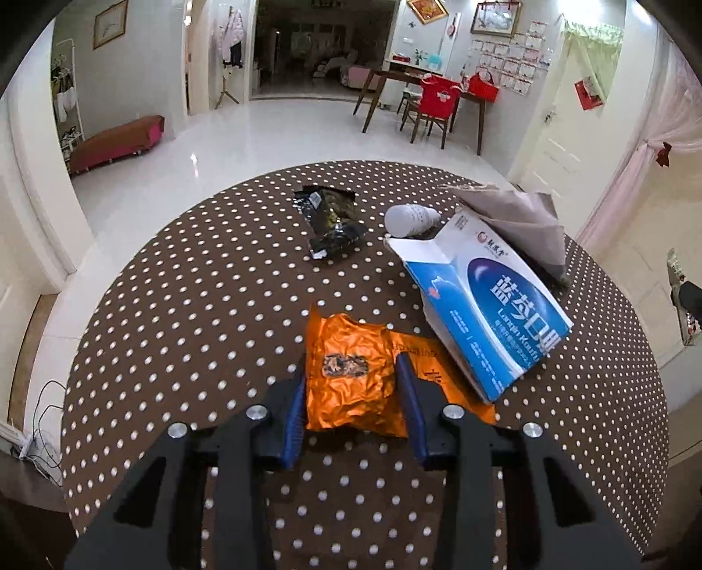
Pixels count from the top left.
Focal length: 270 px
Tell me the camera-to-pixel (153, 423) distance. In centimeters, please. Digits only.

10.8

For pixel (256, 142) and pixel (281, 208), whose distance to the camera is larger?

pixel (256, 142)

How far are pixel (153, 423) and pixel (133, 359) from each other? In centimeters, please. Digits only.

4.6

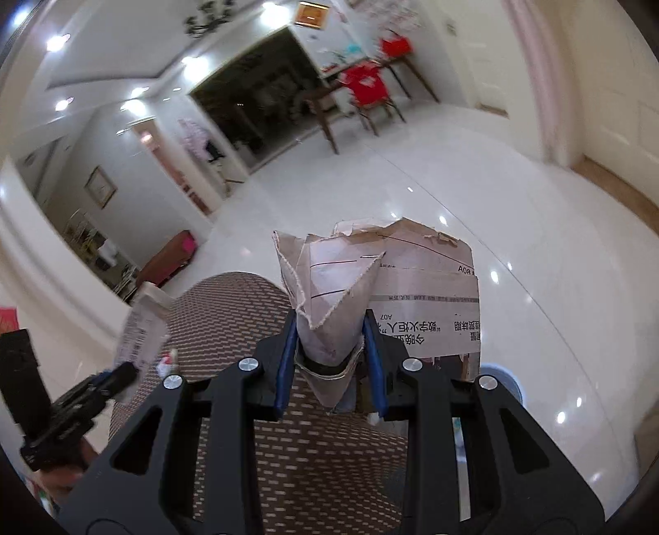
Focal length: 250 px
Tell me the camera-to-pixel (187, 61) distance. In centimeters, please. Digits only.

301.9

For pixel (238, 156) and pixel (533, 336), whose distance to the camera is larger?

pixel (238, 156)

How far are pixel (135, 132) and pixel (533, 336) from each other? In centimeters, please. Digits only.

463.3

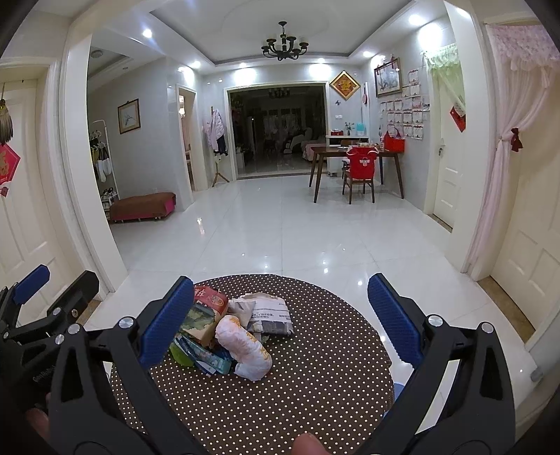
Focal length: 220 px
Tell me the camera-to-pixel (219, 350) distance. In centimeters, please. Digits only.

34.5

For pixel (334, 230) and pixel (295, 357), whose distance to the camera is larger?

pixel (334, 230)

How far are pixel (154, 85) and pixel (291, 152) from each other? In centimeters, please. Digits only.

402.4

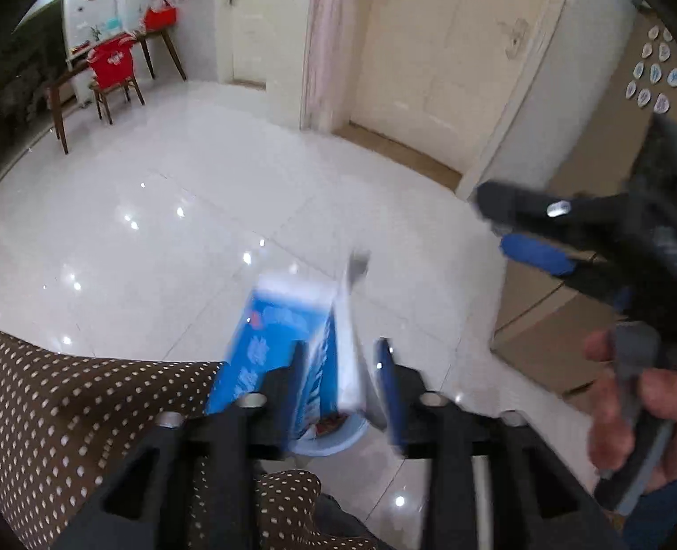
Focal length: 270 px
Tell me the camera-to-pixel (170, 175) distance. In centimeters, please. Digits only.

122.7

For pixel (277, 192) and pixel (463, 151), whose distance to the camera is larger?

pixel (463, 151)

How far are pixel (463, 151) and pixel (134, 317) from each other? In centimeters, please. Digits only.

184.6

